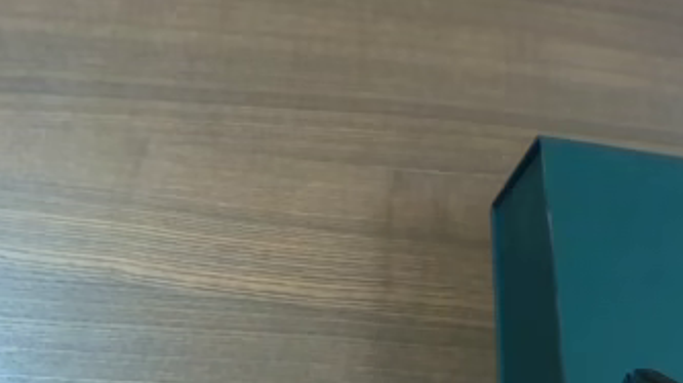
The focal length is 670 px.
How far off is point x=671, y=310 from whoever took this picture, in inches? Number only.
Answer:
12.9
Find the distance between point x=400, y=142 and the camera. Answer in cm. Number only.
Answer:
45.9
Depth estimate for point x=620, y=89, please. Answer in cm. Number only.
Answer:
51.6
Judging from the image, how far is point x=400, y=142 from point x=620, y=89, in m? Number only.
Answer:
0.187
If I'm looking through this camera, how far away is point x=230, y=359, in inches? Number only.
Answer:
14.4
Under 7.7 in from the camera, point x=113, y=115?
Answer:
no
